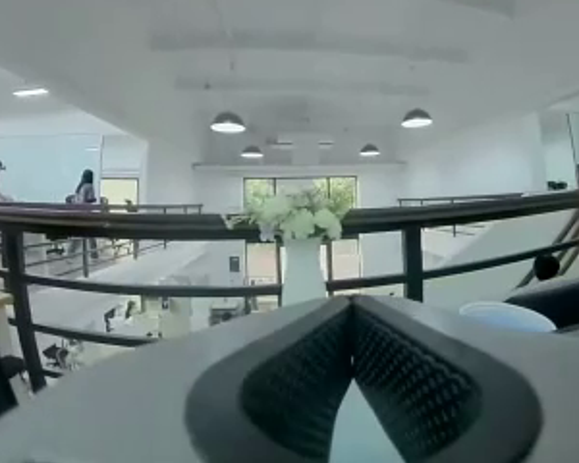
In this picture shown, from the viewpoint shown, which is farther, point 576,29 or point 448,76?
point 448,76

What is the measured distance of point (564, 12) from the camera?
6.870 feet

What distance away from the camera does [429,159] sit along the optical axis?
5.33 metres

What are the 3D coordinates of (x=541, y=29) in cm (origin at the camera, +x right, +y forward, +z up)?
(363.7, 257.4, 278.9)

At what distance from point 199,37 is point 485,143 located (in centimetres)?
508.0

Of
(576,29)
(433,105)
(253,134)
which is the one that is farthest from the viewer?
(253,134)

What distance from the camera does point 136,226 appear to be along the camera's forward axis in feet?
2.85

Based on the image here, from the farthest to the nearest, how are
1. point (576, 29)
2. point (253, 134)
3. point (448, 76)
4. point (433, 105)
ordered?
point (253, 134) > point (433, 105) > point (448, 76) > point (576, 29)

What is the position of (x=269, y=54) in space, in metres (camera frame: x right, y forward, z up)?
(-0.418, 4.193, 2.824)

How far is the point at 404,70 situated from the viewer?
441.5 cm

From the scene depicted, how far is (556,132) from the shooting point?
358.3 centimetres

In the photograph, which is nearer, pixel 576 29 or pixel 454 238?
pixel 576 29

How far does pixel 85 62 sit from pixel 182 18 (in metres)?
1.47

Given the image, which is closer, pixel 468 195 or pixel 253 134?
pixel 468 195

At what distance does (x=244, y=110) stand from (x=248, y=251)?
3.62 metres

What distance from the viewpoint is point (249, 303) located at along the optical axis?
7523mm

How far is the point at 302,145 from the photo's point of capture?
19.955 feet

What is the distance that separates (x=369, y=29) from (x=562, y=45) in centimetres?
302.1

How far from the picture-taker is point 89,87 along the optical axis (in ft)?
10.27

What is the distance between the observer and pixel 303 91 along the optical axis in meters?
5.07

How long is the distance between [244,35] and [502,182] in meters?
4.77

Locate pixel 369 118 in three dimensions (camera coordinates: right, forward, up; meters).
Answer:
(1.686, 5.718, 2.387)

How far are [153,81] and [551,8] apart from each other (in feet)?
20.87
